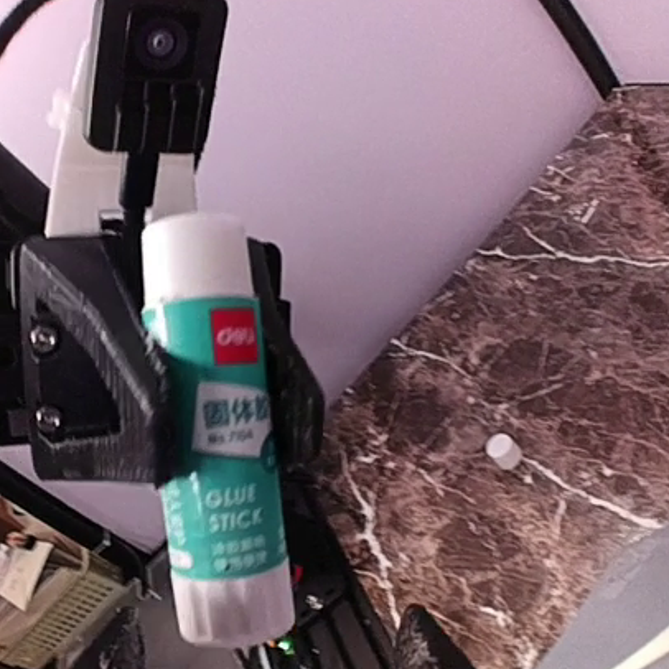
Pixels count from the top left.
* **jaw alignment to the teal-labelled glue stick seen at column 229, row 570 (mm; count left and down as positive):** +7, -8
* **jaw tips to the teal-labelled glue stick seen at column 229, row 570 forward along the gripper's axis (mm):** 8
